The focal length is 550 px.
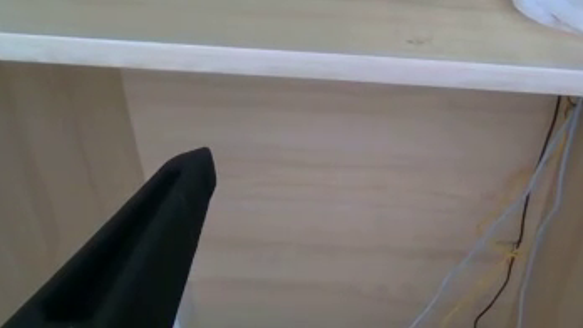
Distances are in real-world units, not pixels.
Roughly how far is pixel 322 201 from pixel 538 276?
0.431 m

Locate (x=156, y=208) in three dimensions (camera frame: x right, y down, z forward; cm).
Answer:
(-2.5, 0.9, 11.3)

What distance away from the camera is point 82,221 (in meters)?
0.853

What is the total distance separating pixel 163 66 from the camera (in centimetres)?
36.3

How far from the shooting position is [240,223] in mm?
1092

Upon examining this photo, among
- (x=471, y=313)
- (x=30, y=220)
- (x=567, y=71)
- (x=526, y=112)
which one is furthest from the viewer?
(x=471, y=313)

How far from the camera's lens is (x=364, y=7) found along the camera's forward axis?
0.423 metres

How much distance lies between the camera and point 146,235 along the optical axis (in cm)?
10.3

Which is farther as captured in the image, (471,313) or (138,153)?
(471,313)

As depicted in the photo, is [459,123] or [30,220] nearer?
[30,220]

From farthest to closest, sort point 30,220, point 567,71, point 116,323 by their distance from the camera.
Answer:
point 30,220, point 567,71, point 116,323

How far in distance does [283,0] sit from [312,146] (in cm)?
53.9

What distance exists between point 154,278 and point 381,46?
0.287 meters

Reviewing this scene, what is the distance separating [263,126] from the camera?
37.48 inches

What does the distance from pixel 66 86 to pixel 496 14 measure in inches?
23.13

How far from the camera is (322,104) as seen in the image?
2.991ft

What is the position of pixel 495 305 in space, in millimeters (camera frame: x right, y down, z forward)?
(441, 308, 1120)

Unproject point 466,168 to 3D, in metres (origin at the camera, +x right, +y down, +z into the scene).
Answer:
(0.312, 0.008, 0.935)

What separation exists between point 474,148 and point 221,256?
1.833 ft

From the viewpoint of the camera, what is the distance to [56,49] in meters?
0.369

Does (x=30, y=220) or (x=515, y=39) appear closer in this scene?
(x=515, y=39)

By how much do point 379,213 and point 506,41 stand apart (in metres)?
0.680

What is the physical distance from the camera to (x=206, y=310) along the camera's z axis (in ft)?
4.154
